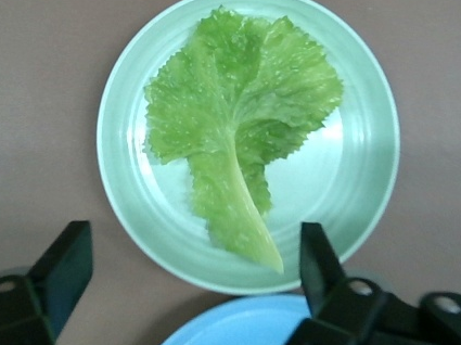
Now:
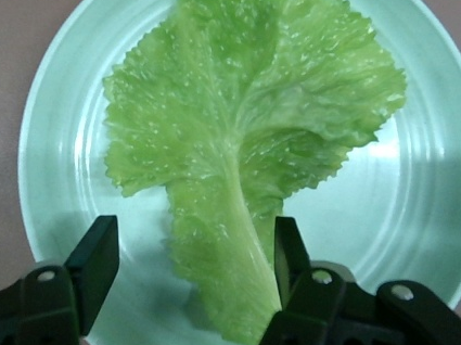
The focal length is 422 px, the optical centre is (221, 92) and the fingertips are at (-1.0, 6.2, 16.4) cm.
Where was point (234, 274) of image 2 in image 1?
[233, 212]
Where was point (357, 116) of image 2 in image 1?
[310, 112]
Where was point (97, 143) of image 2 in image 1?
[142, 130]
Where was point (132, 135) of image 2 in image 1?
[165, 124]
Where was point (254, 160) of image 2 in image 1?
[245, 140]
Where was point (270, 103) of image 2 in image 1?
[255, 103]
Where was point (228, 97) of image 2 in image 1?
[228, 99]
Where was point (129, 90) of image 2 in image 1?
[161, 94]
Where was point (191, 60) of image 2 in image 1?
[203, 74]
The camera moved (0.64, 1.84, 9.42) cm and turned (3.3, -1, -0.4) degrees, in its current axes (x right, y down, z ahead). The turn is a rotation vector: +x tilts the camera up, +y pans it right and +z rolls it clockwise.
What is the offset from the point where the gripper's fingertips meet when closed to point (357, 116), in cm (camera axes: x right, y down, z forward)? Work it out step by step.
In image 1: (310, 112)
Lens distortion: small
Corrected for the turn = (310, 112) rotated by (-3.3, 1, 0.4) degrees = (318, 137)
Disparity in x = 318 - 357 = -39 px
Pixels from centre = 318 - 221 = 97 px
Depth = (focal length * move right - pixels from centre * move ahead) / disparity = (422 * 0.64 - 97 * 9.42) / (-39) = (270.08 - 913.74) / (-39) = -643.66 / (-39) = 16.5 cm
Right of the camera = (x - centre x) * depth / focal length = (357 - 221) * 16.5 / 422 = 5.3 cm
Down from the camera = (y - centre y) * depth / focal length = (116 - 92) * 16.5 / 422 = 0.9 cm
From the fingertips = (right, down, depth) - fingertips = (5.3, 0.9, 16.5) - (-1.0, 6.2, 16.4) = (6.3, -5.3, 0.1) cm
Between the fingers? no
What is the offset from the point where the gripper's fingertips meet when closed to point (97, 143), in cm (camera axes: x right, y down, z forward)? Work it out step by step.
In image 1: (142, 130)
Lens distortion: small
Corrected for the turn = (142, 130) rotated by (-3.3, 1, 0.4) degrees = (149, 154)
Disparity in x = 149 - 97 = 52 px
Pixels from centre = 149 - 221 = -72 px
Depth = (focal length * move right - pixels from centre * move ahead) / disparity = (422 * 0.64 - (-72) * 9.42) / 52 = (270.08 - (-678.24)) / 52 = 948.32 / 52 = 18.2 cm
Right of the camera = (x - centre x) * depth / focal length = (97 - 221) * 18.2 / 422 = -5.3 cm
Down from the camera = (y - centre y) * depth / focal length = (143 - 92) * 18.2 / 422 = 2.2 cm
From the fingertips = (right, down, depth) - fingertips = (-5.3, 2.2, 18.2) - (-1.0, 6.2, 16.4) = (-4.3, -4.0, 1.8) cm
Between the fingers? no
